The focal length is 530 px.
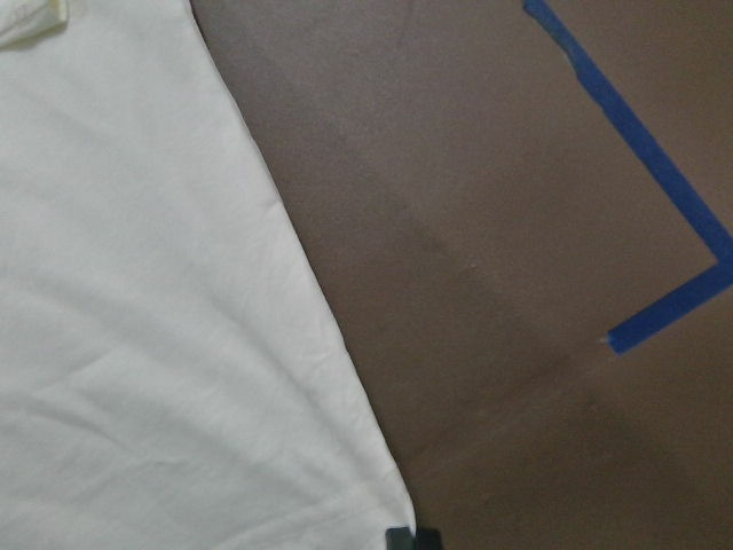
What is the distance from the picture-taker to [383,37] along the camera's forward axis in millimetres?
244

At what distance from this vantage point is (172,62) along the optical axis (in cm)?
25.4

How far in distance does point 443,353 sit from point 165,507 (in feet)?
0.433

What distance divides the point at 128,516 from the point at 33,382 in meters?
0.074

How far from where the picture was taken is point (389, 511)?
200 mm

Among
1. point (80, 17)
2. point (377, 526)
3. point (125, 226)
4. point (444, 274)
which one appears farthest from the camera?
point (80, 17)

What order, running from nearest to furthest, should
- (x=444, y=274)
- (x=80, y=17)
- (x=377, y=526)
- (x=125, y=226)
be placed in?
(x=377, y=526) → (x=444, y=274) → (x=125, y=226) → (x=80, y=17)

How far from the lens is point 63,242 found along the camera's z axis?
24.6 centimetres

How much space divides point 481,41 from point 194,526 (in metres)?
0.242

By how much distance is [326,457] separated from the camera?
0.209 m

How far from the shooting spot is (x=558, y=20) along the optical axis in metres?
0.235

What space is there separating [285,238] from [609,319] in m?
0.139

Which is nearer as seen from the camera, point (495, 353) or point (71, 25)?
point (495, 353)

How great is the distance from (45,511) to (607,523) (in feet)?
0.759

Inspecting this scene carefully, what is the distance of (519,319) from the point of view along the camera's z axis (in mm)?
217

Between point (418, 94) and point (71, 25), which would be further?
point (71, 25)

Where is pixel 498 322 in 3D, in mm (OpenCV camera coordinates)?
(54, 20, 218)

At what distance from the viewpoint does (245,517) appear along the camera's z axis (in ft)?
0.706

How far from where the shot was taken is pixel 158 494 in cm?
22.1

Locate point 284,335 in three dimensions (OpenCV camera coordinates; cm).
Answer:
(-3.5, 2.6, 22.4)

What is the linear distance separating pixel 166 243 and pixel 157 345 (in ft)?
0.150

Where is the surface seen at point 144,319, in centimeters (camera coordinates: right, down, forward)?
(-9.9, 2.0, 23.5)

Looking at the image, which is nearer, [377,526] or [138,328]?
[377,526]
